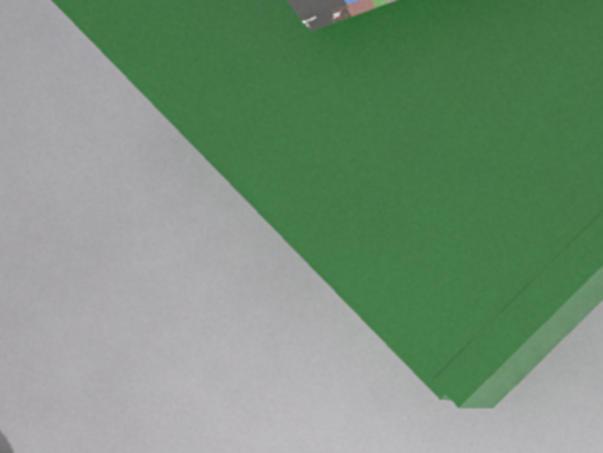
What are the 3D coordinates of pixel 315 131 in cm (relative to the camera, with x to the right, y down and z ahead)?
(0.7, -4.5, 77.2)

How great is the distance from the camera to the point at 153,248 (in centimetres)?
105.1

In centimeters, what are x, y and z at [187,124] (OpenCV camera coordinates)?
(-5.5, -4.9, 78.3)

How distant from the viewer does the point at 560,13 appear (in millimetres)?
758

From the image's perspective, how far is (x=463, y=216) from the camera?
755mm

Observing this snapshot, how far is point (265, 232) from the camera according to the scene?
3.411 ft

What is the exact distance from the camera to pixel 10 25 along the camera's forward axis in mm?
1086

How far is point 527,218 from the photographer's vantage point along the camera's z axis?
0.75 m

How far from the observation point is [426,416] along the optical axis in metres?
1.01

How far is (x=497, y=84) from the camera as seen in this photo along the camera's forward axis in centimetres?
75.9

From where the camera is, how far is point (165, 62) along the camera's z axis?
78.9cm
